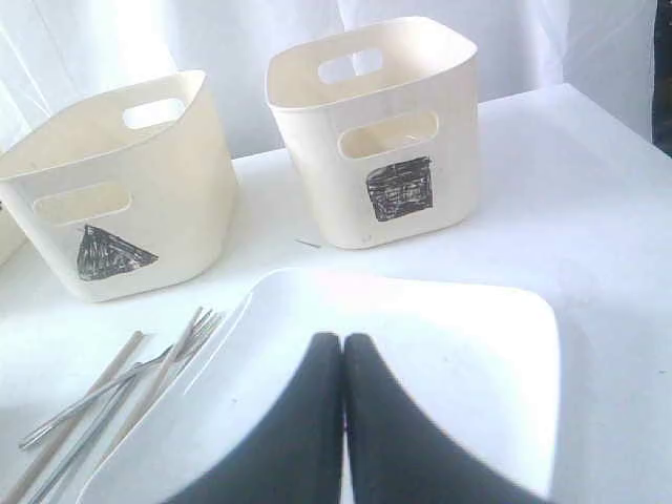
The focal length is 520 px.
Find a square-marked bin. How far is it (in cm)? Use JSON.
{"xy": [381, 142], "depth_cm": 55.1}
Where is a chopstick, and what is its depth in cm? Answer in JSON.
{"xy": [36, 467], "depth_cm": 30.7}
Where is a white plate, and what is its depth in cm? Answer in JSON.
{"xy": [469, 349], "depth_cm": 30.2}
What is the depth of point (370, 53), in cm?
59.2
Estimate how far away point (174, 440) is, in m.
0.295
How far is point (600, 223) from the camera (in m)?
0.375
